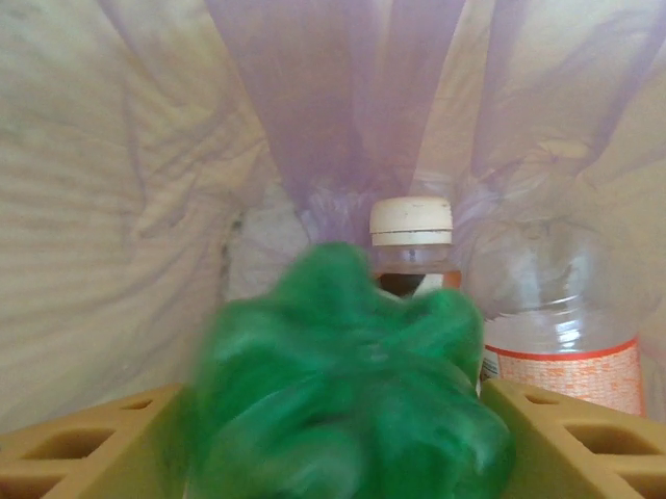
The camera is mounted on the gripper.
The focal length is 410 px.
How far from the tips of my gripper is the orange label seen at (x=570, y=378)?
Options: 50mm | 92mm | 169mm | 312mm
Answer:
92mm
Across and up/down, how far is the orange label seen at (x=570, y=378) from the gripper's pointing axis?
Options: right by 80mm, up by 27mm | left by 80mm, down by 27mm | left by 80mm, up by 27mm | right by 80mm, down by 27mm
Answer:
right by 80mm, down by 27mm
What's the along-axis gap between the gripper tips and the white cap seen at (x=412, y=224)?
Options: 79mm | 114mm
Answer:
79mm
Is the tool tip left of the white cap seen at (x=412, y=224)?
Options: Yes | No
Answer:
Yes
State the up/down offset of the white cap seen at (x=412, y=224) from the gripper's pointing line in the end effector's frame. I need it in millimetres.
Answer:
up by 13mm
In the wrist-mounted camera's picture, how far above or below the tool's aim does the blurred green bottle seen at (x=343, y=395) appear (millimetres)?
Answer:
up by 20mm
